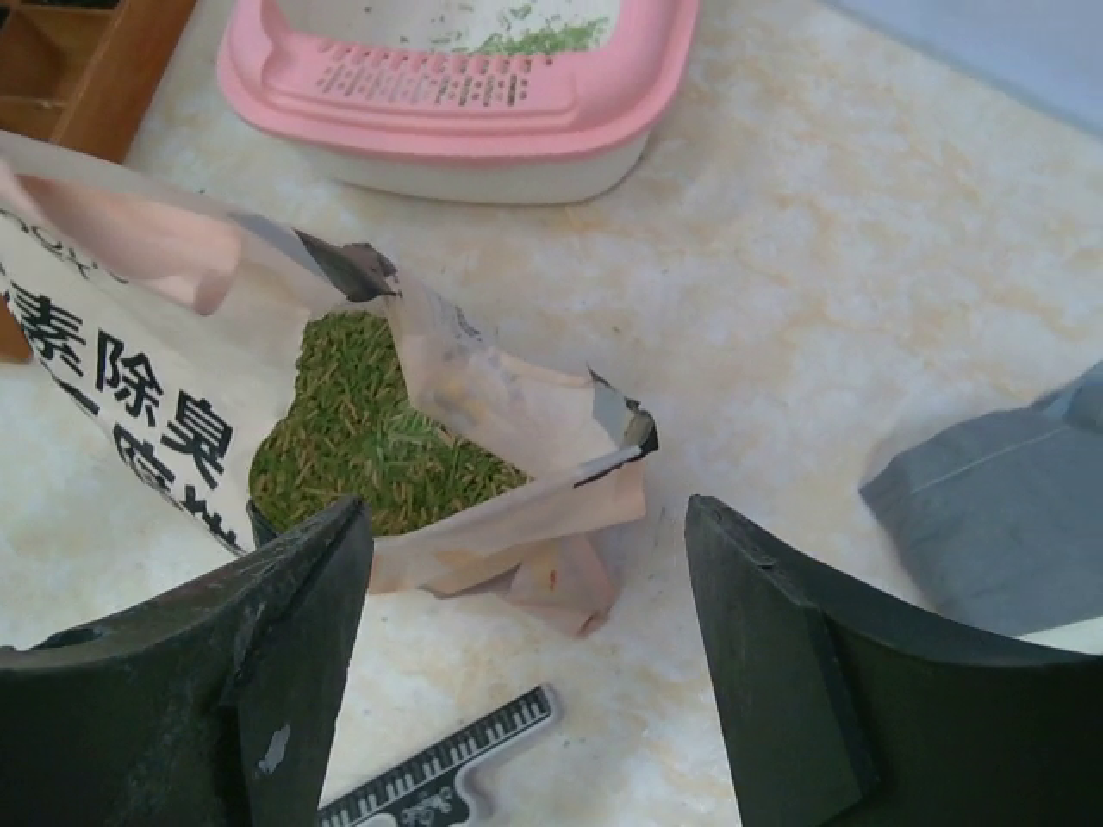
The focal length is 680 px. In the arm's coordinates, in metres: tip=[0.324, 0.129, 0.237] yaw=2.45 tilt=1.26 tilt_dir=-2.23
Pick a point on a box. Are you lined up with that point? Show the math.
Box: pixel (464, 95)
Going straight down, the gripper lands at: (572, 615)
Gap right in the image ≈ -0.053 m
Gap up in the image ≈ 0.260 m
Image right, in the arm's axes = (cos(yaw), sin(yaw)) = (cos(2.45), sin(2.45)) = (-0.770, 0.638)
Image up, in the arm's axes = (-sin(yaw), cos(yaw)) = (-0.638, -0.770)
Move = gap right × image right + gap up × image up = -0.053 × (-0.770, 0.638) + 0.260 × (-0.638, -0.770) = (-0.125, -0.234) m
Goal = tip + move = (0.324, 0.129) + (-0.125, -0.234) = (0.199, -0.105) m
Length of the move = √((-0.125)² + (-0.234)²) = 0.265 m
Lined up (within 0.02 m)? 0.265 ≥ 0.02, so no
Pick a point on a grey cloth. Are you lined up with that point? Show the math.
Grey cloth: pixel (1002, 500)
Going straight down, the gripper lands at: (572, 615)
Gap right in the image ≈ 0.195 m
Gap up in the image ≈ 0.042 m
Image right, in the arm's axes = (cos(yaw), sin(yaw)) = (cos(2.45), sin(2.45)) = (-0.770, 0.638)
Image up, in the arm's axes = (-sin(yaw), cos(yaw)) = (-0.638, -0.770)
Move = gap right × image right + gap up × image up = 0.195 × (-0.770, 0.638) + 0.042 × (-0.638, -0.770) = (-0.177, 0.092) m
Goal = tip + move = (0.324, 0.129) + (-0.177, 0.092) = (0.147, 0.221) m
Length of the move = √((-0.177)² + 0.092²) = 0.199 m
Lined up (within 0.02 m)? 0.199 ≥ 0.02, so no
